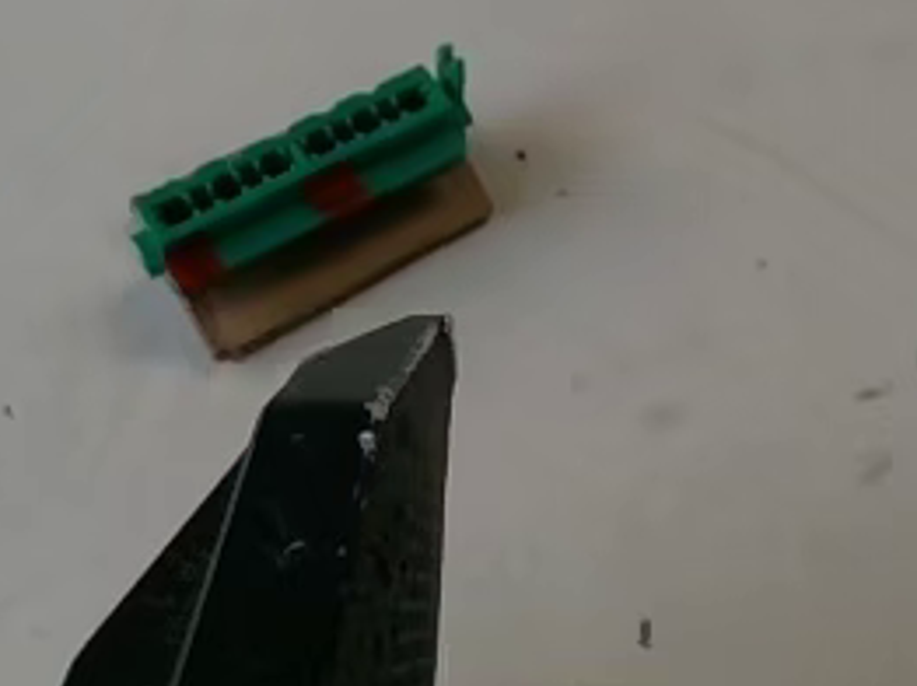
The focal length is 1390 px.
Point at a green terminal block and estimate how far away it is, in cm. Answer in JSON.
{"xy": [390, 138], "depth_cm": 18.3}
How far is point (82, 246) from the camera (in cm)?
19.1
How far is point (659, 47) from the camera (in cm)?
21.7
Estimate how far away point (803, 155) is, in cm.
20.8
